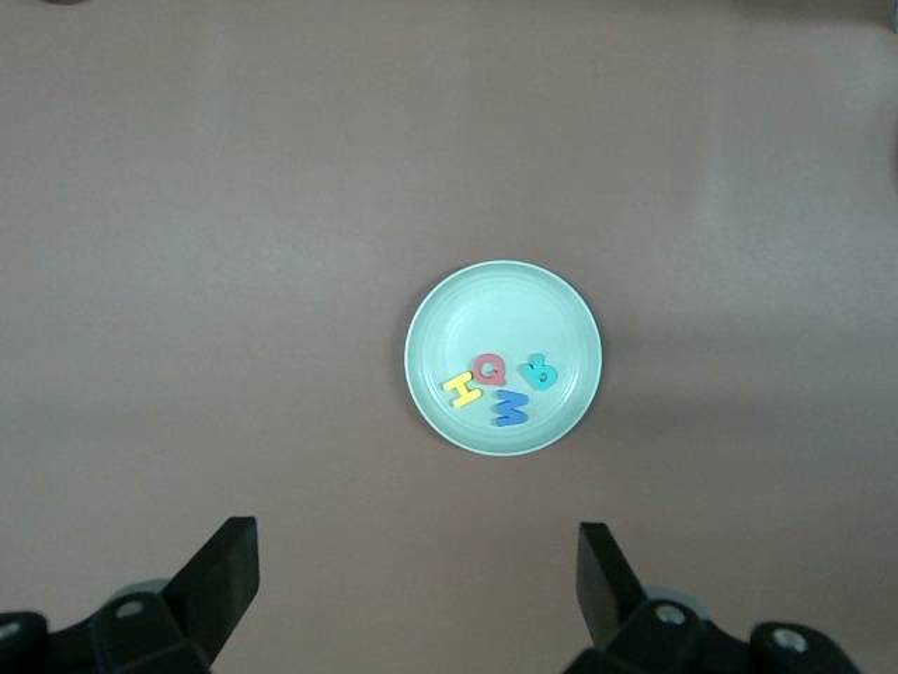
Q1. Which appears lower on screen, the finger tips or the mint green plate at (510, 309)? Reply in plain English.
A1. The finger tips are lower in the photo.

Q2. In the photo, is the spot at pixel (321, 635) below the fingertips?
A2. Yes.

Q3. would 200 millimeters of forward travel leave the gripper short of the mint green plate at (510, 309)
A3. yes

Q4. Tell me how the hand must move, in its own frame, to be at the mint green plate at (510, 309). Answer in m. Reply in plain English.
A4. Using the gripper's own axes, the move from the fingertips to the mint green plate at (510, 309) is 0.069 meters to the right, 0.061 meters up and 0.412 meters forward.

